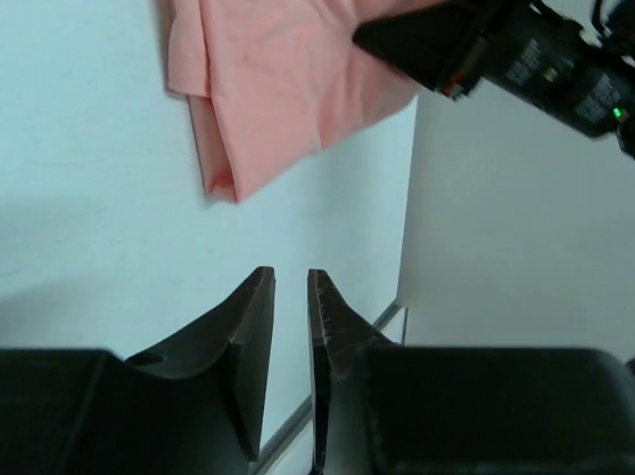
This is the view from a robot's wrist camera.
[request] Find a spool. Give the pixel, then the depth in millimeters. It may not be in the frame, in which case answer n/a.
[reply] n/a
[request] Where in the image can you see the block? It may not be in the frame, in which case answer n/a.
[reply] n/a
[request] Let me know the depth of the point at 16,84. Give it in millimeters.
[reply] approximately 177 mm
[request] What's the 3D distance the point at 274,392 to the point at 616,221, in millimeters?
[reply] approximately 563 mm
